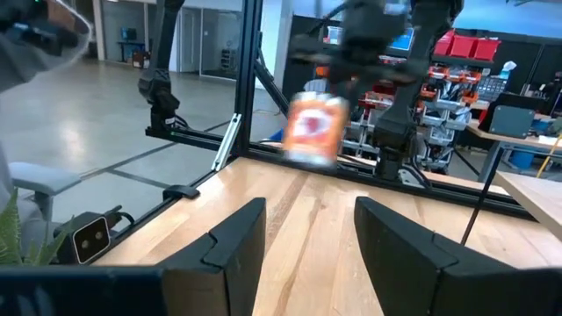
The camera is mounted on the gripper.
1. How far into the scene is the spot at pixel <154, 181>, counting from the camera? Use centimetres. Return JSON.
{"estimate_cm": 239.9}
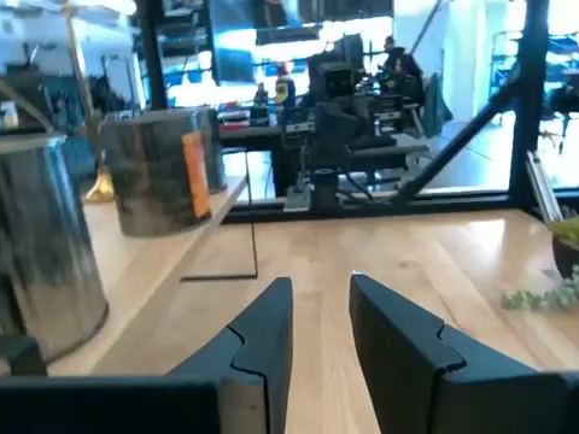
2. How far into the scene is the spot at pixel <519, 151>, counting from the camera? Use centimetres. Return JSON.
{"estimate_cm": 71.9}
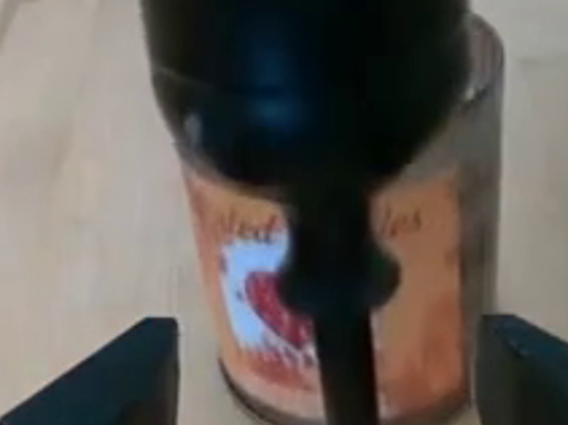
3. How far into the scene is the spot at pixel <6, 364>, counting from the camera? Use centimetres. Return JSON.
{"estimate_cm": 25.3}
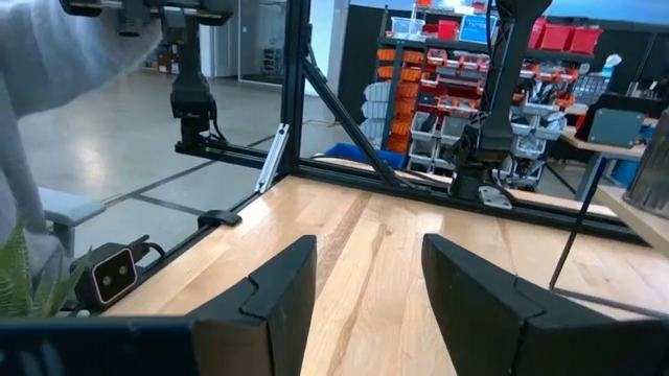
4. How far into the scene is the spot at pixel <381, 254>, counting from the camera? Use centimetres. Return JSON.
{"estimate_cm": 47.5}
